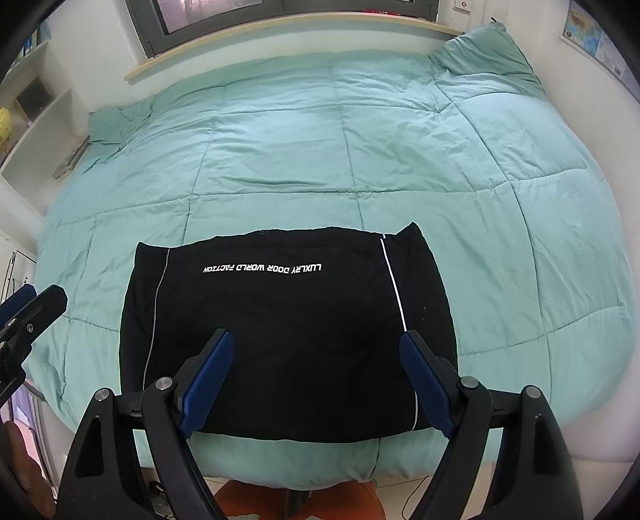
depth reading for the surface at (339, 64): 531 mm
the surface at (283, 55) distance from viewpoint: 550 mm
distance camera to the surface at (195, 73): 562 mm
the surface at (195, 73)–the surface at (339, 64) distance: 483 mm
